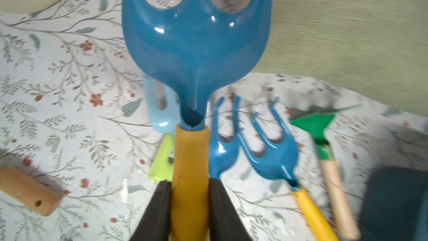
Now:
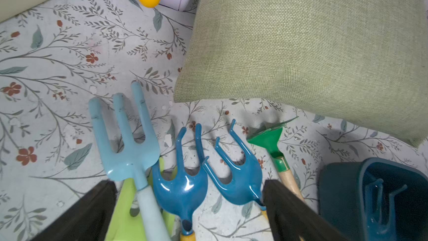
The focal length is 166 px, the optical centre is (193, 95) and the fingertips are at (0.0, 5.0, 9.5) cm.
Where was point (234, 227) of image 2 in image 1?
[258, 197]
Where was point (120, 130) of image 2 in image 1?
[165, 91]
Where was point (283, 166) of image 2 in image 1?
[326, 154]
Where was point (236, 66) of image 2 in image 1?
[288, 39]
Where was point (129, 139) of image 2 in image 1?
[172, 99]
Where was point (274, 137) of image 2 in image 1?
[322, 123]
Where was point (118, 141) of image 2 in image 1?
[162, 100]
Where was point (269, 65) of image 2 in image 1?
[331, 40]
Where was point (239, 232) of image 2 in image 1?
[263, 203]
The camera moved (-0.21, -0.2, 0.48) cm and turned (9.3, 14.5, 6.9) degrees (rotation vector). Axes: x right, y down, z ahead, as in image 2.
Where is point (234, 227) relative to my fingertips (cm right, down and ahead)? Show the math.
Same point in image 1: (258, 197)
Lens distortion: small
Without the rotation = (258, 197) rotated by (-9.3, -14.5, -6.9) degrees = (231, 222)
Shift in y = 222 − 227 = -5 px, too small to triangulate
Depth by eye ≈ 21.0 cm
Right of the camera ≈ 5.2 cm
Down from the camera ≈ 15.7 cm
From the fingertips = (right, down, depth) − fingertips = (5.2, 15.7, 21.0) − (0.0, 5.0, 9.5) = (5.2, 10.7, 11.5) cm
Would closing now pinch that exact spot? no
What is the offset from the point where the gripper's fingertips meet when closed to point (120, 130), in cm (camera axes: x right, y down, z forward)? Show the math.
Same point in image 1: (165, 91)
Lens distortion: small
Without the rotation = (165, 91) rotated by (-9.3, -14.5, -6.9) degrees = (120, 125)
Shift in y = 125 − 130 = -5 px, too small to triangulate
Depth by eye ≈ 19.2 cm
Right of the camera ≈ -8.5 cm
Down from the camera ≈ 3.8 cm
From the fingertips = (right, down, depth) − fingertips = (-8.5, 3.8, 19.2) − (0.0, 5.0, 9.5) = (-8.5, -1.2, 9.7) cm
Would closing now pinch that exact spot? no
